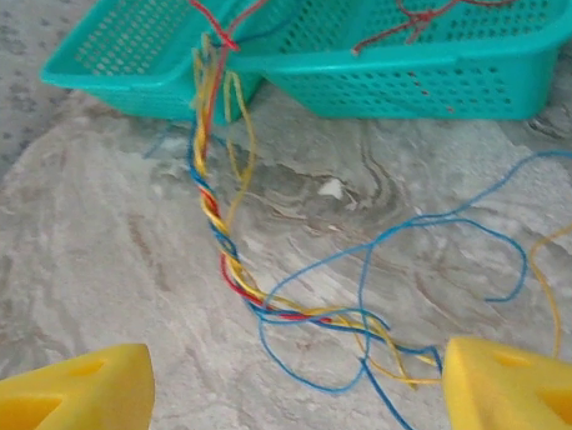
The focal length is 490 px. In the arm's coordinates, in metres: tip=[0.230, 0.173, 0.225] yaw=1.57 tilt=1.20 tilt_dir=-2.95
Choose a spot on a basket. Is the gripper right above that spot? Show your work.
Basket: pixel (481, 63)
Where the gripper would land: below the image
Error right in the image ≈ 0.066 m
Error up in the image ≈ 0.204 m
Image right, in the arm's axes = (cos(yaw), sin(yaw)) = (cos(1.57), sin(1.57)) = (0.001, 1.000)
Image up, in the arm's axes = (-sin(yaw), cos(yaw)) = (-1.000, 0.001)
Move = error right × image right + error up × image up = 0.066 × (0.001, 1.000) + 0.204 × (-1.000, 0.001) = (-0.204, 0.066) m
Goal = tip + move = (0.230, 0.173) + (-0.204, 0.066) = (0.026, 0.239) m
Length of the move = √((-0.204)² + 0.066²) = 0.214 m
Lined up (within 0.02 m)? 0.214 ≥ 0.02, so no
